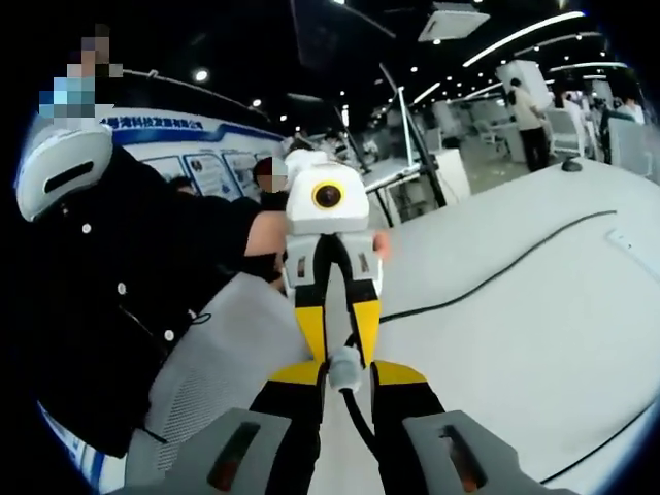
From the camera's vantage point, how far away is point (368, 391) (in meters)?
0.23

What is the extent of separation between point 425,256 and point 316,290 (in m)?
0.33

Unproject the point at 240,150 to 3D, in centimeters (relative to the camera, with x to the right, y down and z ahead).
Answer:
(-124.7, -135.7, 235.7)

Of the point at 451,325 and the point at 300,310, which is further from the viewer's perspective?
the point at 451,325

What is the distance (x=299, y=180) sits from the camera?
182 mm

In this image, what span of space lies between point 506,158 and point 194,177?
5.04 m

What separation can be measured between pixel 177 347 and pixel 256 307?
0.529 ft

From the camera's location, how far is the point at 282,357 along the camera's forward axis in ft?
1.07

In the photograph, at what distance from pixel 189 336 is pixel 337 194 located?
0.937 feet

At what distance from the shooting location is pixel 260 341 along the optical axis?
322mm

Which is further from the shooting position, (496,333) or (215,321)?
(215,321)

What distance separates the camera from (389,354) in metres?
0.27

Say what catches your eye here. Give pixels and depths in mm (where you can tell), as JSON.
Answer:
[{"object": "gland", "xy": [345, 369], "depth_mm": 122}, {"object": "black cable", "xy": [357, 415]}]

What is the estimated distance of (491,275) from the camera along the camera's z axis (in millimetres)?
289

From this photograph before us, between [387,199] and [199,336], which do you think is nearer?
[199,336]

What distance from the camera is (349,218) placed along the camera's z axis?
19.3 centimetres

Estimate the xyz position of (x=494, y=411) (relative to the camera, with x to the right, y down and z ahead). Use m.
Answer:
(0.150, 0.150, 0.129)

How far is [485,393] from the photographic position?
15.3cm
